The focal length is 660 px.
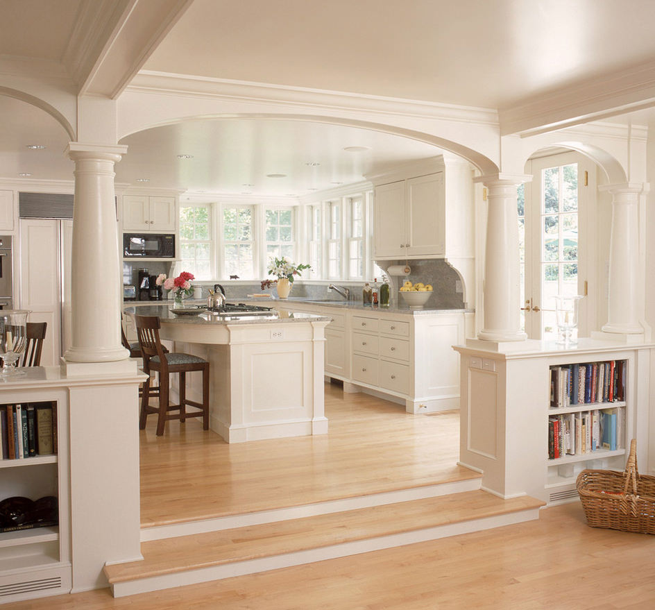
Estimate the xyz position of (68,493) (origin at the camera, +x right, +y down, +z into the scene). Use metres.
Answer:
(-1.26, 0.92, 3.21)

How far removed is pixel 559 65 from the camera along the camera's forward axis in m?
3.50

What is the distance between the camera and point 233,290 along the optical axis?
9.91 meters

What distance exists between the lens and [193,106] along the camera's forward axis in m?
3.62

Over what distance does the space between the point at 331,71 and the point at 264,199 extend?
256 inches

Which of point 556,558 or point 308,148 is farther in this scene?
point 308,148

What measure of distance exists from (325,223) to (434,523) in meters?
6.05

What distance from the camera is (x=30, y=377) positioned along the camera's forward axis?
3.24m

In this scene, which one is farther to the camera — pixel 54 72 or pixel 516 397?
pixel 516 397

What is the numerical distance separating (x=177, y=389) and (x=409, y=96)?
4134 mm

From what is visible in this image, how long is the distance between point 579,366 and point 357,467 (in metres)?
1.65

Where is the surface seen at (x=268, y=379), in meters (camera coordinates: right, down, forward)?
(-0.47, 0.59, 5.29)

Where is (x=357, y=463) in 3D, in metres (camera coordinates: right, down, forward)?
(0.21, 1.10, 4.61)

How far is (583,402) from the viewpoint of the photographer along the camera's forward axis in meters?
4.50

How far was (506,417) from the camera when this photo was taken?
165 inches

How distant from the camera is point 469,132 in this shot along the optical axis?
4.37m

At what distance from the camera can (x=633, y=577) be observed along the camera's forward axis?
3332 millimetres

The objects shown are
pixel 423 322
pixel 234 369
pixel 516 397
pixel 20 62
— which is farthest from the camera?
pixel 423 322

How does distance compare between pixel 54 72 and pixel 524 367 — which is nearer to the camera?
pixel 54 72

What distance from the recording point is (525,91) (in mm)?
3994

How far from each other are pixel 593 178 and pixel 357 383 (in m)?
3.30

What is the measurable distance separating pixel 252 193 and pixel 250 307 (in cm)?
337

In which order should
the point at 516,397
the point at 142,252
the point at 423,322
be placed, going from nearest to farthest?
the point at 516,397
the point at 423,322
the point at 142,252
